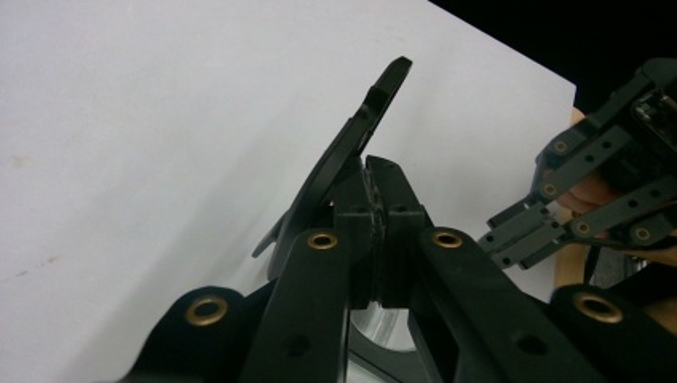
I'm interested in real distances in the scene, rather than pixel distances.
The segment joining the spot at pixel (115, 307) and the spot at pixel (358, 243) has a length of 0.177 m.
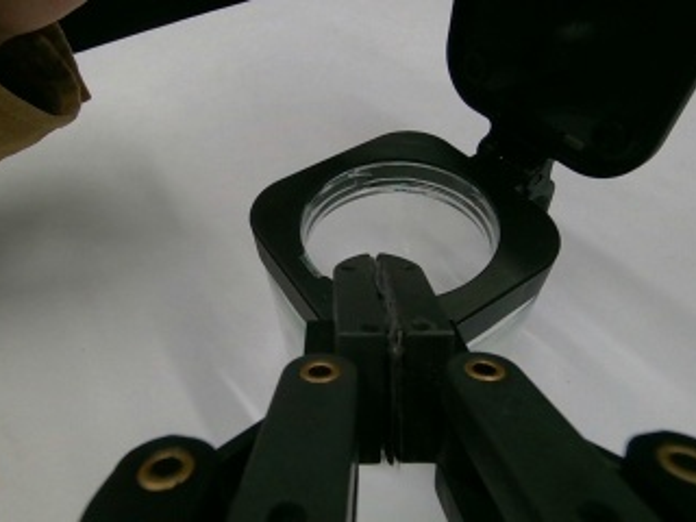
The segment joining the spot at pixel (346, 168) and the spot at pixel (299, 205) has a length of 0.027 m.
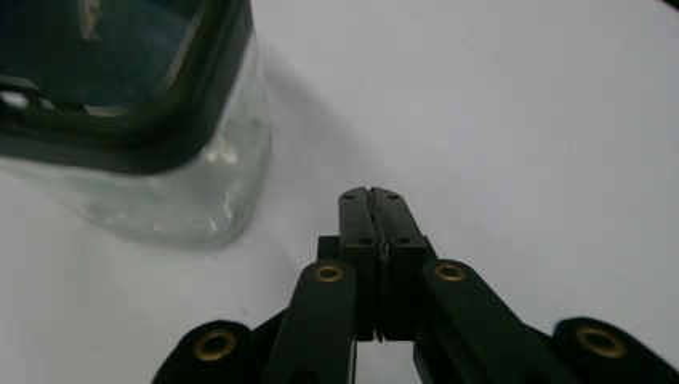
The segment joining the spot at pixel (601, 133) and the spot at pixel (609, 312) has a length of 0.101 m.
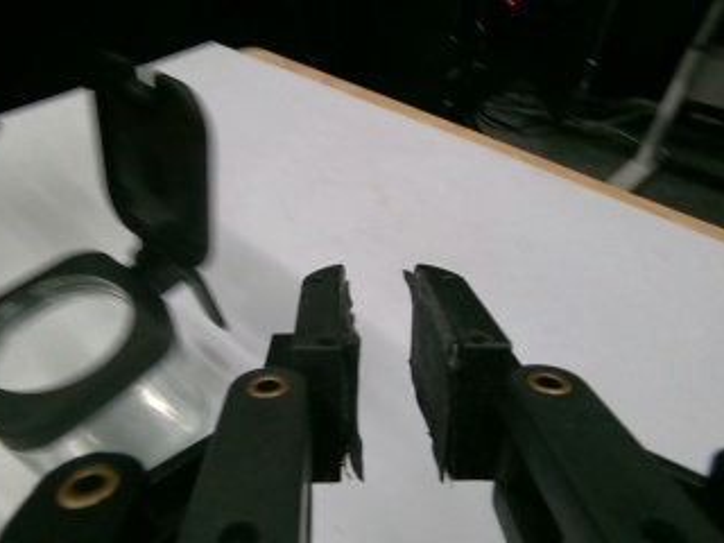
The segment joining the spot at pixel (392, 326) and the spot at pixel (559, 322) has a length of 0.101 m.
